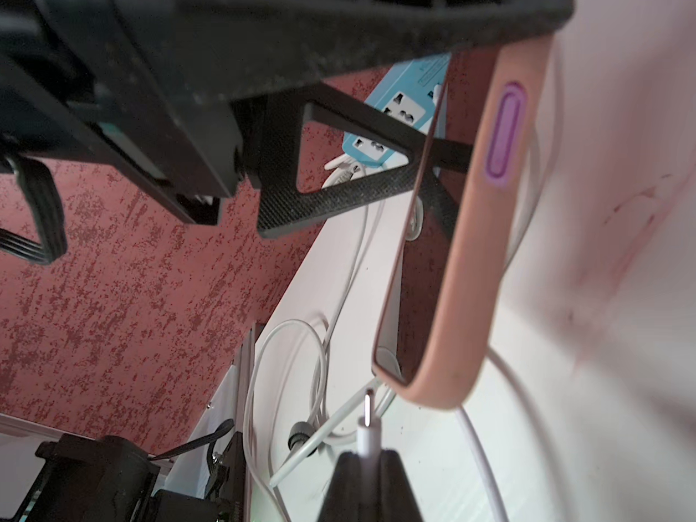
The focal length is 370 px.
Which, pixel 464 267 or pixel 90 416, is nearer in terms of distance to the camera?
pixel 464 267

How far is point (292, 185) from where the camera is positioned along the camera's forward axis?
14.9 centimetres

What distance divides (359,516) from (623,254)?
0.393 feet

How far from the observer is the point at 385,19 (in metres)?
0.063

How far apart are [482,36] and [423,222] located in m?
0.061

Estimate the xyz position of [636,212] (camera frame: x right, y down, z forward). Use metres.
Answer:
(0.105, -0.016, 0.130)

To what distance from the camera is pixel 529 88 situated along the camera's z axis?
0.075 meters

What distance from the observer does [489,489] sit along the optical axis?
0.442ft

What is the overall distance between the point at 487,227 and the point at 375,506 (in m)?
0.061

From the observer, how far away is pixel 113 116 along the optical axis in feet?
0.238

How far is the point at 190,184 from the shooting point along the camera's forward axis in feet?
0.337

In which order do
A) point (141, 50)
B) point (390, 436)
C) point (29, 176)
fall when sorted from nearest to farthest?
point (141, 50) < point (29, 176) < point (390, 436)

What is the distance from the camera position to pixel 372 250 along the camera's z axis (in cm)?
32.8

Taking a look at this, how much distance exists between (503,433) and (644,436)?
0.160 ft

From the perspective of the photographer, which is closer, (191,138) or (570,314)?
(191,138)

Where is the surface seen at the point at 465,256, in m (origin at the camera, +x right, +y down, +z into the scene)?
(0.022, -0.001, 0.068)

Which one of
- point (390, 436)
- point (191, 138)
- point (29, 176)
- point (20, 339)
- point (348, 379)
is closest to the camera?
point (191, 138)

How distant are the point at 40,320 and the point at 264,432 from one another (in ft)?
1.356

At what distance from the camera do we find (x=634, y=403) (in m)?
0.109

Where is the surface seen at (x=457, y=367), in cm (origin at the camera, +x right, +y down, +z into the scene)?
(2.0, 1.8, 6.6)

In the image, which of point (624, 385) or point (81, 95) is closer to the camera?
point (81, 95)

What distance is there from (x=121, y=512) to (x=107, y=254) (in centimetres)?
36.7

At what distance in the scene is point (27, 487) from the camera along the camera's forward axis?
0.819 ft
